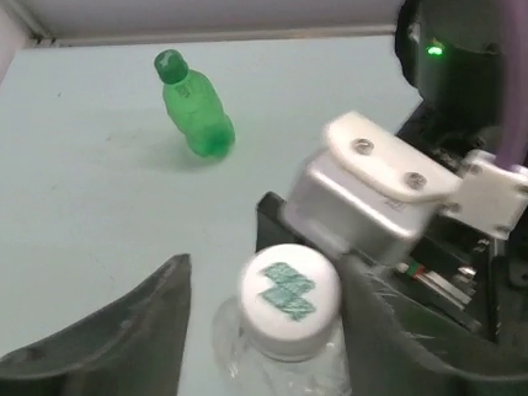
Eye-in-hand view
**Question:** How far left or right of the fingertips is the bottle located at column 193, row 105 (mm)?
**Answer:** 82 mm to the left

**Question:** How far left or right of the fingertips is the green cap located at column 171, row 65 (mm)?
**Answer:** 96 mm to the left

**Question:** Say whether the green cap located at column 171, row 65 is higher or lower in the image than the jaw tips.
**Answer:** higher

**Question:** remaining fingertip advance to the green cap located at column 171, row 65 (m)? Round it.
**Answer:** roughly 0.34 m

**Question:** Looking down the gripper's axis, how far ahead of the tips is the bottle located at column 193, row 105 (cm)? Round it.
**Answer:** roughly 35 cm

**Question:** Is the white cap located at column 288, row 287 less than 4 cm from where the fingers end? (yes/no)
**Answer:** yes

